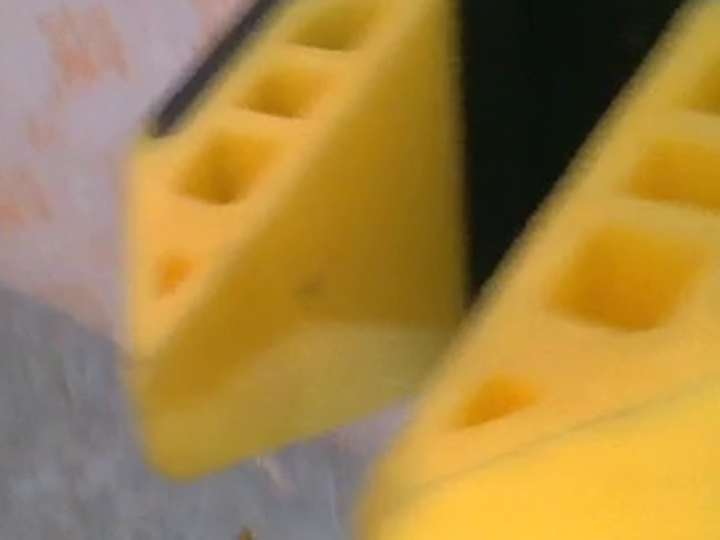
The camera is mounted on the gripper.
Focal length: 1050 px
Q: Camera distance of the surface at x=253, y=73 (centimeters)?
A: Maybe 12 cm.
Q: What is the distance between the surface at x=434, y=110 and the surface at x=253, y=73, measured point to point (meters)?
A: Straight line: 0.02 m.
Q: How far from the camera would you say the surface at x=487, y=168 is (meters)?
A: Roughly 0.14 m.
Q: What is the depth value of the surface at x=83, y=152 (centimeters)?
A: It's roughly 66 cm from the lens.
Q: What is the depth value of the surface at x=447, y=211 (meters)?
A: Approximately 0.14 m.
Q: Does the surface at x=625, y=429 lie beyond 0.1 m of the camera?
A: no
